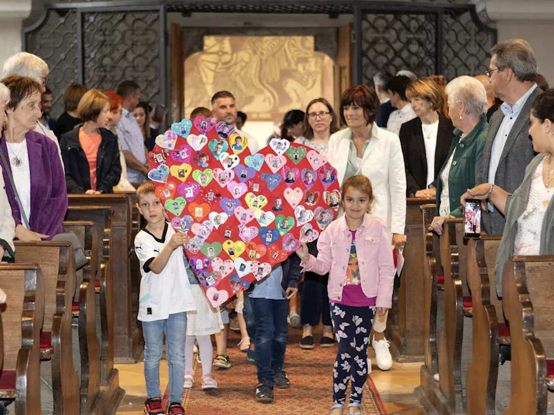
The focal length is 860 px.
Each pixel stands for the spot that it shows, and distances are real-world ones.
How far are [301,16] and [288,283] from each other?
8664mm

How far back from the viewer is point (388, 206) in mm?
5513

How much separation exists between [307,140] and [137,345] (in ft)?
6.43

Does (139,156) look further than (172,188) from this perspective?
Yes

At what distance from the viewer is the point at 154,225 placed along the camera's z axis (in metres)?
4.43

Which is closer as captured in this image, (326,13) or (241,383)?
(241,383)

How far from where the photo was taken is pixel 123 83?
8.19 meters

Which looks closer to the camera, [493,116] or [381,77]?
[493,116]

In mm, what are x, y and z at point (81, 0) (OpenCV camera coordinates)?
(-2447, -2591, 10759)

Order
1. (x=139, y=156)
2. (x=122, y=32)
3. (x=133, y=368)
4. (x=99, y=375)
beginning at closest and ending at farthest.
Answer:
(x=99, y=375) → (x=133, y=368) → (x=139, y=156) → (x=122, y=32)

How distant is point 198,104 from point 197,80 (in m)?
0.38

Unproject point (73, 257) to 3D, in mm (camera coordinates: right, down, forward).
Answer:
(-945, 232, 4004)

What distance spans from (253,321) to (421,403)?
53.3 inches

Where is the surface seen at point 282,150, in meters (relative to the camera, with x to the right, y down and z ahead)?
(0.03, -0.29, 4.43)

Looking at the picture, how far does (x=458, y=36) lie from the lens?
11.1 meters

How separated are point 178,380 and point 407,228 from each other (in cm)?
217

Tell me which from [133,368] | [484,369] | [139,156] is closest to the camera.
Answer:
[484,369]

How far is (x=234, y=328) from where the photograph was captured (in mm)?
6735

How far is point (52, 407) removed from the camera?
4.29 m

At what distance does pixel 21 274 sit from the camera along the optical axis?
337 centimetres

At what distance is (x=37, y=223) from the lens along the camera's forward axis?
14.5ft

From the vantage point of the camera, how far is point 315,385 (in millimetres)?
5187

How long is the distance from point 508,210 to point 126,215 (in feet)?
9.34
